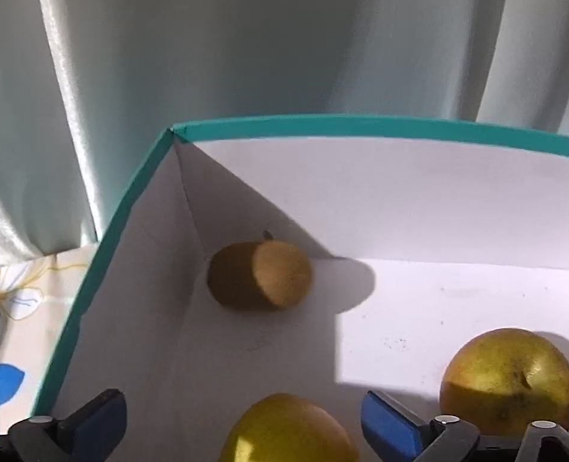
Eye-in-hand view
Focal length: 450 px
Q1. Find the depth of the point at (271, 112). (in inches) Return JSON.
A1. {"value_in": 12.9}

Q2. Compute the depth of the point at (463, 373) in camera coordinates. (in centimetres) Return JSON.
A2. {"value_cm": 17.7}

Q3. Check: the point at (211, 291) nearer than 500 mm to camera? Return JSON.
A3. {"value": true}

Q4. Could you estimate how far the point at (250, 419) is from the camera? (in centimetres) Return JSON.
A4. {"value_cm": 17.5}

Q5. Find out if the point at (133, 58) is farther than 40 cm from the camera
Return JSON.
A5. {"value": false}

